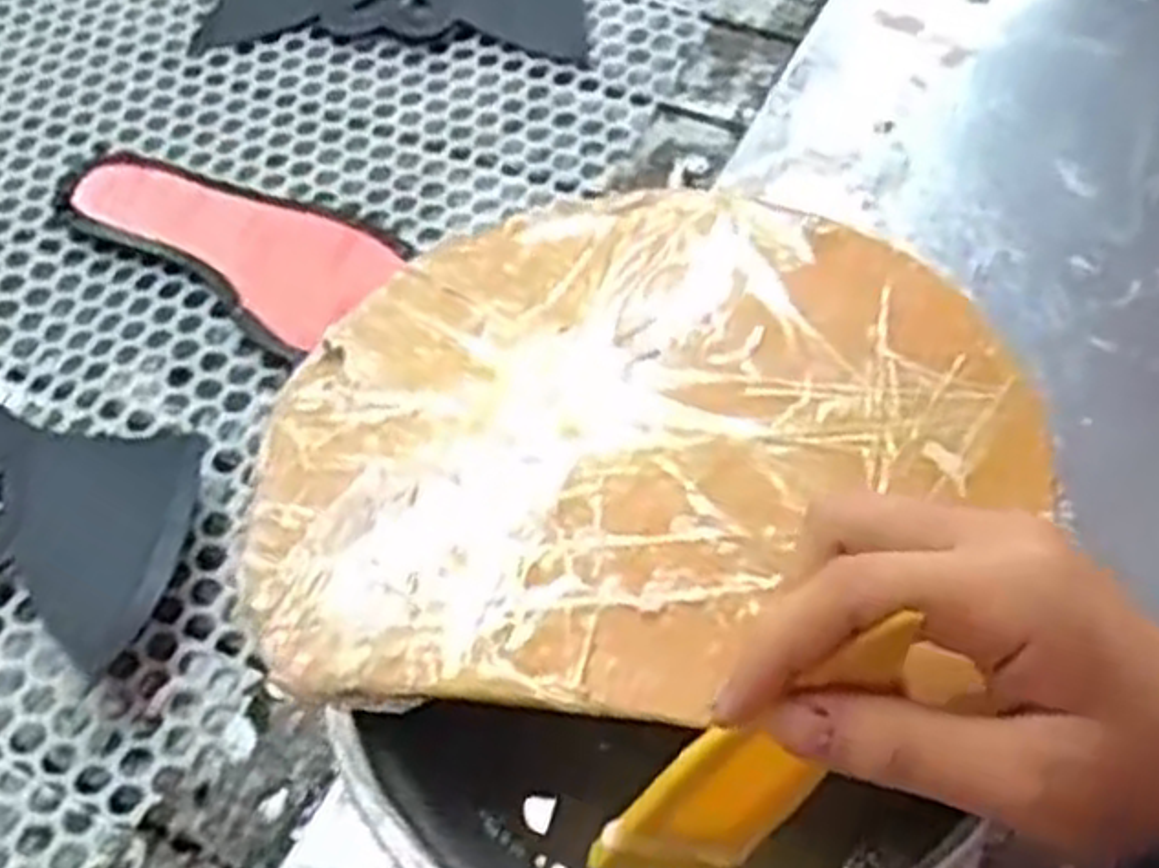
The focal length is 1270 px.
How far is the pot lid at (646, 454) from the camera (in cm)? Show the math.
Edge pixels: (259, 443), (1054, 485)
Real size ≈ 25.4 cm
Apparent size = sqrt((1054 - 259)^2 + (485 - 443)^2) = 796 px
Distance = focal length * real size / apparent size = 1270 * 25.4 / 796 = 40.5 cm
